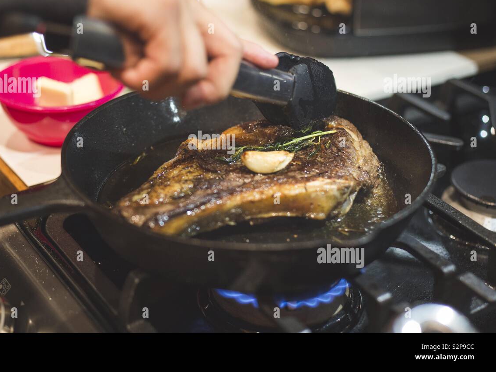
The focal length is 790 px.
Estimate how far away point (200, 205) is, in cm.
53.3
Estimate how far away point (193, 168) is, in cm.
57.0
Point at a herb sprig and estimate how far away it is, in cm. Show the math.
Position in the image: (281, 145)
Endpoints: (218, 158), (336, 130)
Size in the image = √((336 - 218)² + (158 - 130)²) = 121 px
Real size ≈ 9.1 cm
Distance = focal length × real size / size in the image = 790 × 9.1 / 121 = 59.4 cm
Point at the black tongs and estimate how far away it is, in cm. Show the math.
Position in the image: (255, 84)
Endpoints: (5, 20), (335, 100)
Size in the image = √((335 - 5)² + (100 - 20)²) = 340 px
Real size ≈ 23.3 cm
Distance = focal length × real size / size in the image = 790 × 23.3 / 340 = 54.1 cm
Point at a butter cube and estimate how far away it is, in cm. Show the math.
Position in the image: (53, 93)
Endpoints: (36, 86), (71, 99)
Size in the image = √((71 - 36)² + (99 - 86)²) = 37 px
Real size ≈ 3.3 cm
Distance = focal length × real size / size in the image = 790 × 3.3 / 37 = 70.5 cm
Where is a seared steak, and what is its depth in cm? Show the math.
Position in the image: (247, 191)
Endpoints: (118, 205), (377, 159)
Size in the image = √((377 - 118)² + (205 - 159)²) = 263 px
Real size ≈ 18.3 cm
Distance = focal length × real size / size in the image = 790 × 18.3 / 263 = 55.0 cm
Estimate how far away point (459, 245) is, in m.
0.593
